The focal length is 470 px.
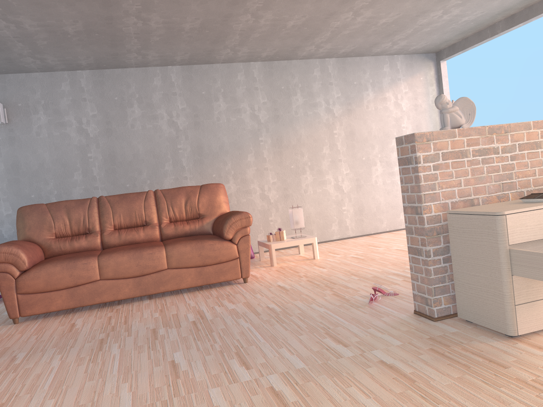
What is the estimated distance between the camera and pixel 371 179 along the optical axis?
6.55 metres

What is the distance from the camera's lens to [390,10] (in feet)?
15.6

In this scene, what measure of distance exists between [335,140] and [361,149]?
40 centimetres

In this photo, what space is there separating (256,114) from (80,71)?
217 centimetres

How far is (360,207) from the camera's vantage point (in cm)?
651

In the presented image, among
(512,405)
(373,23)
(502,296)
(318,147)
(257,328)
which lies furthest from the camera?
(318,147)

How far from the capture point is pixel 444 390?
1813 millimetres

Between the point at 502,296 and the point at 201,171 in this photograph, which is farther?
the point at 201,171

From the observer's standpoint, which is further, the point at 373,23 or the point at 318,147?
the point at 318,147

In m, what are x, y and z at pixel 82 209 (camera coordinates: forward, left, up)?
(4.61, 1.85, -0.06)

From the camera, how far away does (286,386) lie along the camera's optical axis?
2.03 m

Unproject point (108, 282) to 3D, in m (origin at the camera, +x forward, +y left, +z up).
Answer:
(3.97, 1.37, -0.67)

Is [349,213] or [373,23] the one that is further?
[349,213]

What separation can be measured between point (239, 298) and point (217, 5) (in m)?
2.51

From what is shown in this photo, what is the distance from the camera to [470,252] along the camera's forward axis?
7.97ft

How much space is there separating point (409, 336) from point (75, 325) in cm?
245

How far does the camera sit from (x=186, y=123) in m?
5.86

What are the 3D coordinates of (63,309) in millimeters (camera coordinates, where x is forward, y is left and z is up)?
(3881, 1713, -877)

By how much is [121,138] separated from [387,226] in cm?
374

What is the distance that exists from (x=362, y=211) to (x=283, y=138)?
1.50 meters

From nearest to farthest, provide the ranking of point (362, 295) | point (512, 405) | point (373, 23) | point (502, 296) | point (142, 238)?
1. point (512, 405)
2. point (502, 296)
3. point (362, 295)
4. point (142, 238)
5. point (373, 23)

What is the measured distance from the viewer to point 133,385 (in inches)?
88.1

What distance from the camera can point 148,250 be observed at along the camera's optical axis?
4071 mm
